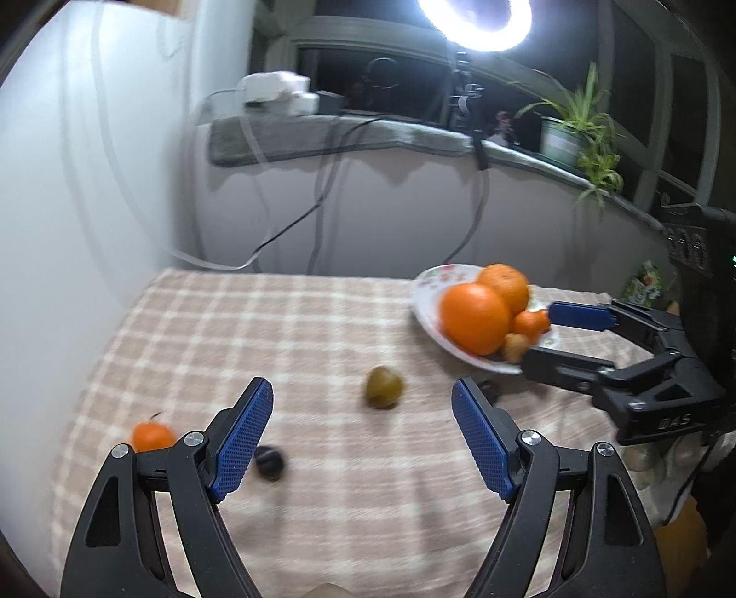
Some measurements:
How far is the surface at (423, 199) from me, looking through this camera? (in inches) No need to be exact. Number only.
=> 18
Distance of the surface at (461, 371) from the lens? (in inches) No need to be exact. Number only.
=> 10
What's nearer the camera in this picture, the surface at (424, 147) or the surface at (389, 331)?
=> surface at (389, 331)
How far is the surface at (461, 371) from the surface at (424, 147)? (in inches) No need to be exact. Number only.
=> 13
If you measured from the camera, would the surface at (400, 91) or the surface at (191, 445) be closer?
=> surface at (191, 445)
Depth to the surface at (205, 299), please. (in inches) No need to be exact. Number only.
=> 12
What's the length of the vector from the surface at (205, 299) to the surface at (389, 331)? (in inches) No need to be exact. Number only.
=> 8
